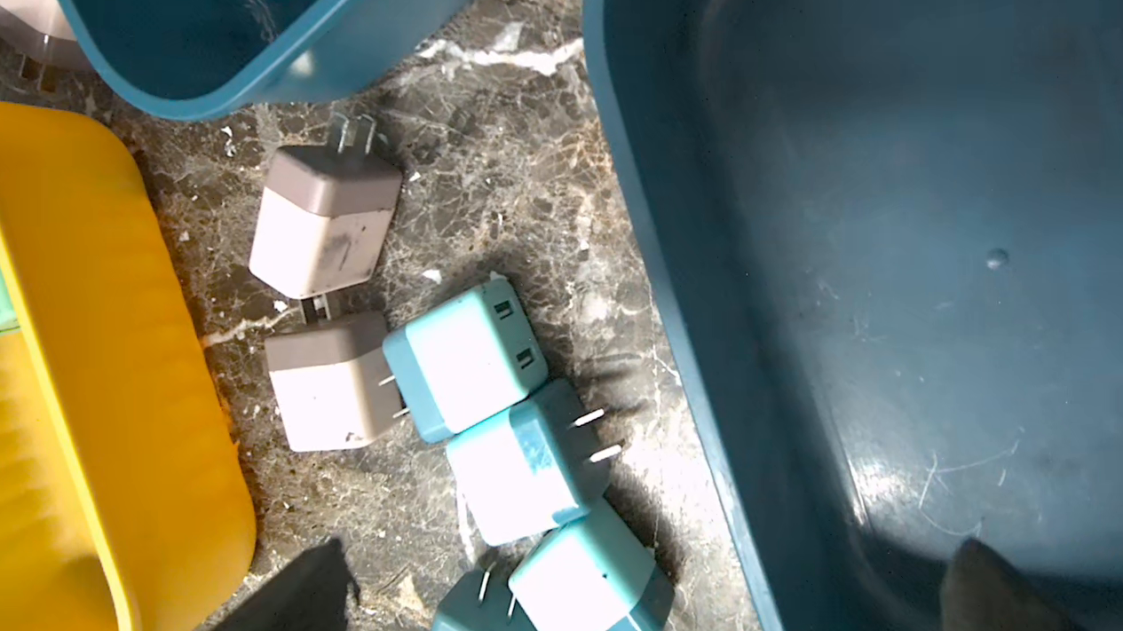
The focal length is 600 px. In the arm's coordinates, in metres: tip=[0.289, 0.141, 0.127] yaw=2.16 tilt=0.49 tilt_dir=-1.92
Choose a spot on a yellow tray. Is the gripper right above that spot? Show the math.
Yellow tray: pixel (37, 476)
Going straight down, the gripper lands at: (702, 445)
Offset right in the image ≈ -0.363 m
Offset up in the image ≈ -0.087 m
Image right, in the arm's axes = (cos(yaw), sin(yaw)) = (cos(2.16), sin(2.16)) = (-0.556, 0.831)
Image up, in the arm's axes = (-sin(yaw), cos(yaw)) = (-0.831, -0.556)
Move = offset right · image right + offset up · image up = -0.363 · (-0.556, 0.831) + (-0.087) · (-0.831, -0.556) = (0.274, -0.253) m
Goal = tip + move = (0.289, 0.141) + (0.274, -0.253) = (0.563, -0.112) m
Distance to move = √(0.274² + (-0.253)²) = 0.373 m
Lined up (within 0.02 m)? 0.373 ≥ 0.02, so no
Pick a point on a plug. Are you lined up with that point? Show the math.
Plug: pixel (594, 590)
Going straight down, the gripper lands at: (702, 445)
Offset right in the image ≈ -0.045 m
Offset up in the image ≈ -0.071 m
Image right, in the arm's axes = (cos(yaw), sin(yaw)) = (cos(2.16), sin(2.16)) = (-0.556, 0.831)
Image up, in the arm's axes = (-sin(yaw), cos(yaw)) = (-0.831, -0.556)
Move = offset right · image right + offset up · image up = -0.045 · (-0.556, 0.831) + (-0.071) · (-0.831, -0.556) = (0.084, 0.002) m
Goal = tip + move = (0.289, 0.141) + (0.084, 0.002) = (0.373, 0.143) m
Distance to move = √(0.084² + 0.002²) = 0.084 m
Lined up (within 0.02 m)? 0.084 ≥ 0.02, so no
